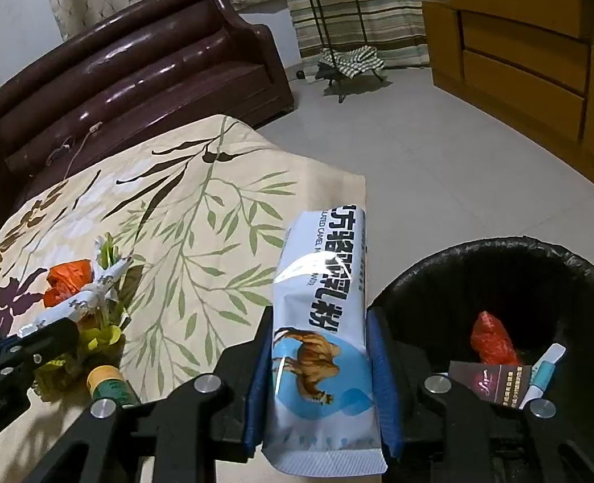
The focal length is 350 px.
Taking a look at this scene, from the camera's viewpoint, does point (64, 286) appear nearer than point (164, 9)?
Yes

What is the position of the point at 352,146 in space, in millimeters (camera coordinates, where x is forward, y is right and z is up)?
(1452, 234, 406)

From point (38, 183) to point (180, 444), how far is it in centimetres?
202.8

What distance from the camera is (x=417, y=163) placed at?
1.231 m

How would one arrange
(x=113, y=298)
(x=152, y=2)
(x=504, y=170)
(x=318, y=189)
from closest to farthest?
1. (x=113, y=298)
2. (x=318, y=189)
3. (x=504, y=170)
4. (x=152, y=2)

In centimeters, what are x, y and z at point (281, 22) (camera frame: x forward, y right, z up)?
(208.2, -13.5, 150.2)

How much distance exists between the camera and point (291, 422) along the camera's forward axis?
0.087m

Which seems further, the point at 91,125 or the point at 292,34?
the point at 292,34

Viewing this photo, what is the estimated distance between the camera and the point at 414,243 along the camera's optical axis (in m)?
0.968

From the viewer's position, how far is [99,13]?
68.97 inches

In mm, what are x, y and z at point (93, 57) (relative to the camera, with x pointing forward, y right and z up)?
(1720, -1313, 1139)

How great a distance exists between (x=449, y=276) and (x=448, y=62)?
1538mm

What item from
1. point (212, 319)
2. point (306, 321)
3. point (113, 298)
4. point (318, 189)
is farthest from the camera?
point (318, 189)

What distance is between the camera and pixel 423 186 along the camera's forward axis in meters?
1.132

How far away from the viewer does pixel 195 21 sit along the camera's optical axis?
1.855 meters

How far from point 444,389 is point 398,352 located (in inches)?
0.82

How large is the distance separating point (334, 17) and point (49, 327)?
216.4cm

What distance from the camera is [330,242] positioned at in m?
0.128

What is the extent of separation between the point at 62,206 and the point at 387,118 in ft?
4.796

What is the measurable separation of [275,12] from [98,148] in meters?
1.473

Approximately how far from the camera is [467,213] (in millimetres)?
980

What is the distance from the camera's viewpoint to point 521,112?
1104mm

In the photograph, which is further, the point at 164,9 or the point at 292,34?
the point at 292,34
